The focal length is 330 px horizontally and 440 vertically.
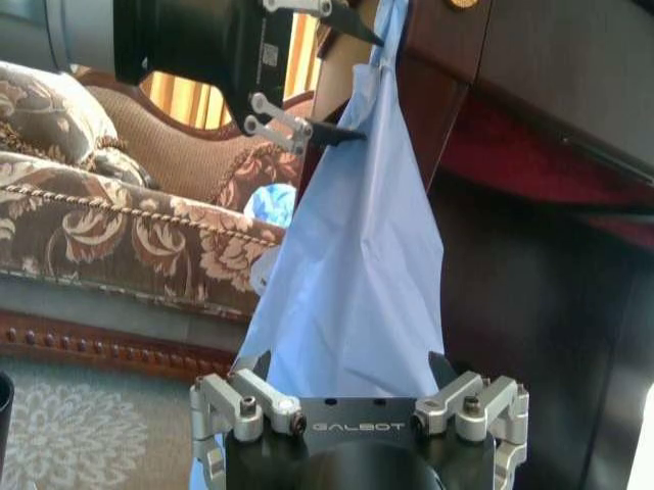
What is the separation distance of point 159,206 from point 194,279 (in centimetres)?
17.8

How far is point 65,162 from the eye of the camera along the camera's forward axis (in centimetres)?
101.4

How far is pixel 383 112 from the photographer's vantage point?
0.268 meters

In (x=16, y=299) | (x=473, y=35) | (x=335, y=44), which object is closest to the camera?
(x=473, y=35)

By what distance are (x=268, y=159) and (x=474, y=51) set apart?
1373 millimetres

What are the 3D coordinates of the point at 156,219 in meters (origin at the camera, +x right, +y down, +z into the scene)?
(-0.464, -0.063, 0.882)

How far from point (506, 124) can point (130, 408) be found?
3.467ft

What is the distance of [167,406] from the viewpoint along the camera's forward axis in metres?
0.993

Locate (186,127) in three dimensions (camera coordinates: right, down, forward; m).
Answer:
(-0.766, -0.497, 1.758)

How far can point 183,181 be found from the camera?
1.644 meters

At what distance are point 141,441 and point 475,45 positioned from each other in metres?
0.976

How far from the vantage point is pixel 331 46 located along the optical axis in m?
0.606

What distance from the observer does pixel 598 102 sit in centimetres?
33.5

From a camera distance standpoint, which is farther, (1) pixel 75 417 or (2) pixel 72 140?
(2) pixel 72 140

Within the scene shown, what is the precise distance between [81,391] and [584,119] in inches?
47.43

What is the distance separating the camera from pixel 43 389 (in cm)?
89.8

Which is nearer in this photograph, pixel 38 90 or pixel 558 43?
pixel 558 43

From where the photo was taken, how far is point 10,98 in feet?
2.969

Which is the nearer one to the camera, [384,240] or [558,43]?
[384,240]

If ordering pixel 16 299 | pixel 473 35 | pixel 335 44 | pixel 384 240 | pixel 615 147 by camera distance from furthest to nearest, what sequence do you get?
pixel 16 299
pixel 335 44
pixel 615 147
pixel 473 35
pixel 384 240

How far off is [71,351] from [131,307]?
172mm

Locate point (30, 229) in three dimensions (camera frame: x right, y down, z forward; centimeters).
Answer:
(-72.5, -4.0, 79.3)

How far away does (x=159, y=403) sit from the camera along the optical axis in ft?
3.265
